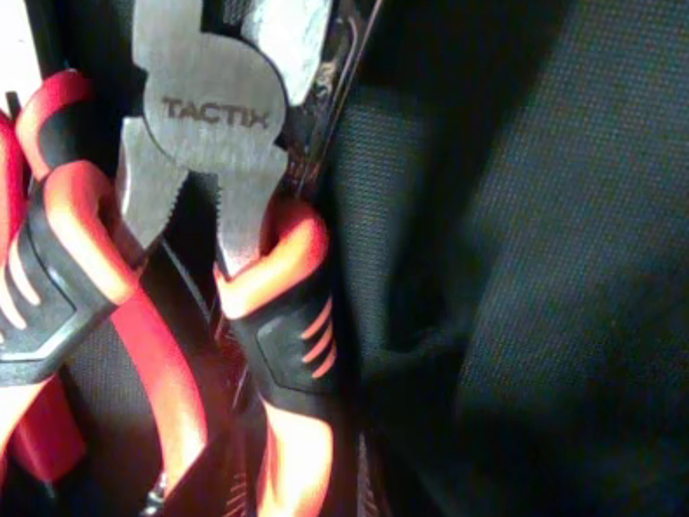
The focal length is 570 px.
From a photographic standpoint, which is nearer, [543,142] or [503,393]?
[543,142]

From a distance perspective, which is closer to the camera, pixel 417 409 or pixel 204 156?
pixel 204 156

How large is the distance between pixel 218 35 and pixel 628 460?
11.1 cm

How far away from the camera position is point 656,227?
0.098 metres

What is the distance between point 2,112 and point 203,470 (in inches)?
2.46

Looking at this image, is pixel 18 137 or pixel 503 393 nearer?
pixel 18 137

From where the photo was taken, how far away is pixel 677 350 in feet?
0.352

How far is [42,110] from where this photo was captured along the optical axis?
8.0 cm

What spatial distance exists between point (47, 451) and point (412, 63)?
10.3cm

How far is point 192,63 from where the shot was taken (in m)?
0.067

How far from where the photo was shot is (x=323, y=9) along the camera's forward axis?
6.6 centimetres

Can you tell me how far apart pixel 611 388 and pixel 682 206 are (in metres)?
0.037

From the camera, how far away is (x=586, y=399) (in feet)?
0.369

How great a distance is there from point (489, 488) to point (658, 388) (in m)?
0.039

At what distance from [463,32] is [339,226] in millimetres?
37

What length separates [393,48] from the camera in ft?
0.288

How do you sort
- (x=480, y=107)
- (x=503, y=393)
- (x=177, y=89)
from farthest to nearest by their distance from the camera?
(x=503, y=393), (x=480, y=107), (x=177, y=89)

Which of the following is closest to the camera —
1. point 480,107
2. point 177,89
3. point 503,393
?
point 177,89

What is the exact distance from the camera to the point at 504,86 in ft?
0.294

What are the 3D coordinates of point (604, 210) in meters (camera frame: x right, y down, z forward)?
(0.043, -0.008, 0.097)

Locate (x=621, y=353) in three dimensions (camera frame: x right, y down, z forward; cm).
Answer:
(5.1, 1.7, 10.8)

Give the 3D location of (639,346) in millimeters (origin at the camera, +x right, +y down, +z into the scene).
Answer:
(53, 16, 107)

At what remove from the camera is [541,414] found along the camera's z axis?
0.376ft
